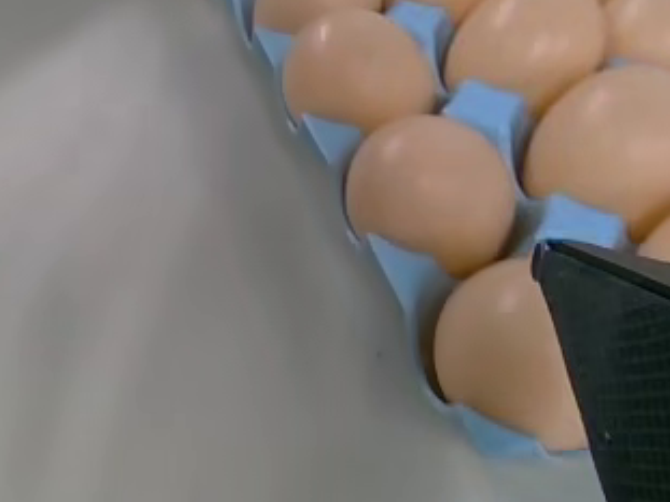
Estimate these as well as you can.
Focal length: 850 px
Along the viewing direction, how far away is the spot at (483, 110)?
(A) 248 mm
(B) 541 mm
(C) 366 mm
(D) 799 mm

A

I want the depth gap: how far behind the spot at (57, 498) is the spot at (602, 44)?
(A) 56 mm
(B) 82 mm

B

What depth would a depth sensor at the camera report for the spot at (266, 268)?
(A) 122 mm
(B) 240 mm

B

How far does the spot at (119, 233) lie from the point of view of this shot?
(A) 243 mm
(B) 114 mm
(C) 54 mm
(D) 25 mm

A

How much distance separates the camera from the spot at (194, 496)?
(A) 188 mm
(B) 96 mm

A

